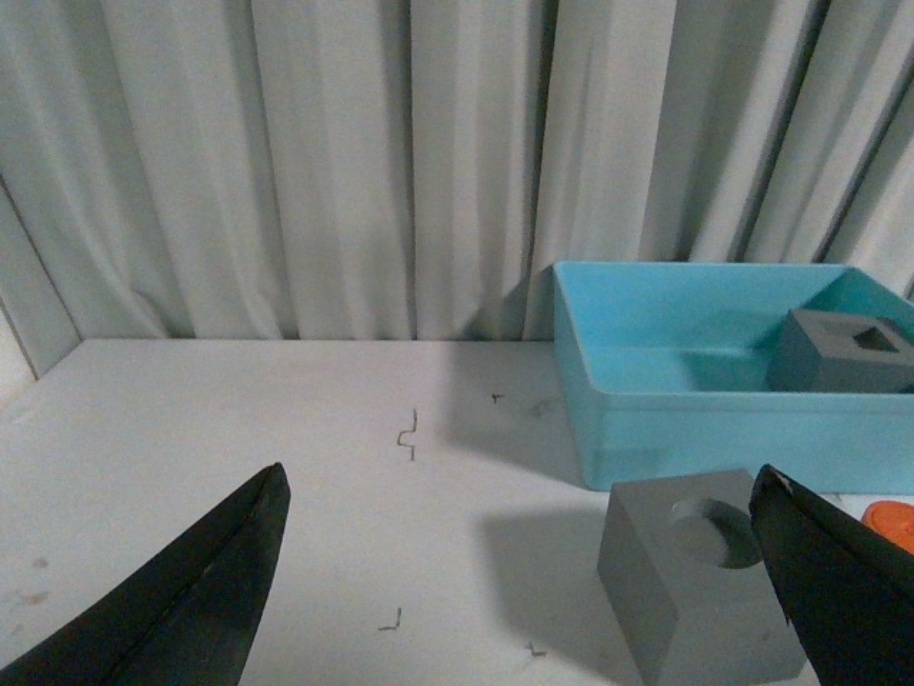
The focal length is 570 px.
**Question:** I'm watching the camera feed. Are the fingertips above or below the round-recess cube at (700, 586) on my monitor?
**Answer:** above

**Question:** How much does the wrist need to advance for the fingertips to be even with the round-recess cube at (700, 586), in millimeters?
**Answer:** ~112 millimeters

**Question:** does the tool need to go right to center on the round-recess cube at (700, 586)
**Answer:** yes

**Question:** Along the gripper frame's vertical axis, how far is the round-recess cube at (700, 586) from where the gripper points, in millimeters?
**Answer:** 178 millimeters down

